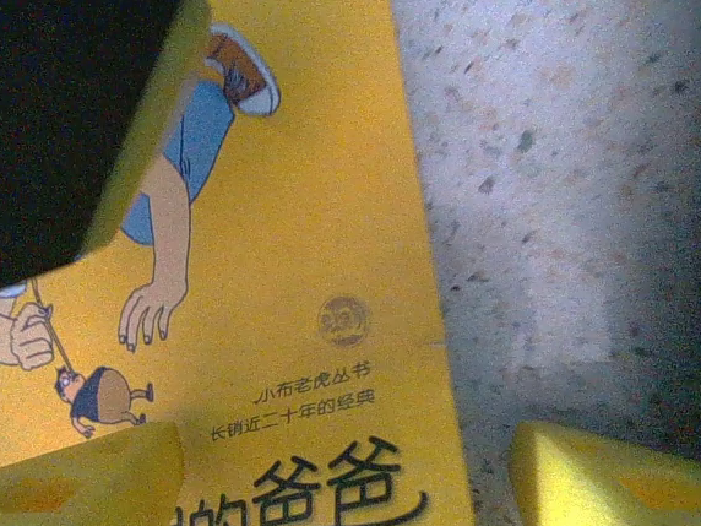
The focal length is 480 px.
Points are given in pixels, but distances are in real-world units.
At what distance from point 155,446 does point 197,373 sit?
0.089ft

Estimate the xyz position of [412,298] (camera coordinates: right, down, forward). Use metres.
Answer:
(0.013, 0.008, 0.102)

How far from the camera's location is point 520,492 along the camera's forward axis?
3.47 inches

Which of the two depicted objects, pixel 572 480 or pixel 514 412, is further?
pixel 514 412

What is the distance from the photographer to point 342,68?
10.4 centimetres

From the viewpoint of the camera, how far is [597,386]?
0.10 meters

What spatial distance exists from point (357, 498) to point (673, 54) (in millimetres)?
108

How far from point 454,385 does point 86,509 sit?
69mm

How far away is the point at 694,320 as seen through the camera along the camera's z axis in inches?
3.65

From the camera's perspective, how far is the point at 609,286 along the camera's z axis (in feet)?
0.31

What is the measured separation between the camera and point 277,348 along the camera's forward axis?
0.341 feet

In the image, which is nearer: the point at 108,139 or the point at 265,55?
the point at 108,139

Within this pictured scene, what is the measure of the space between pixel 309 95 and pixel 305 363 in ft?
0.19

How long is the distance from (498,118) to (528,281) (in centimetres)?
3.4

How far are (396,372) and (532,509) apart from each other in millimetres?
35

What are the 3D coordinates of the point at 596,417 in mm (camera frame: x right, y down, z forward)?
(49, 31, 95)

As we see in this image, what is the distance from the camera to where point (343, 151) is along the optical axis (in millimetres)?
104

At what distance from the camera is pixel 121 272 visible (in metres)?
0.11

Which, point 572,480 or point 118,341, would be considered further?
point 118,341

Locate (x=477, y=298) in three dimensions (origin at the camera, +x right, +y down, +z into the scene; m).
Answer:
(0.026, 0.007, 0.100)

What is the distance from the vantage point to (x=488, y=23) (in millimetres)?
100
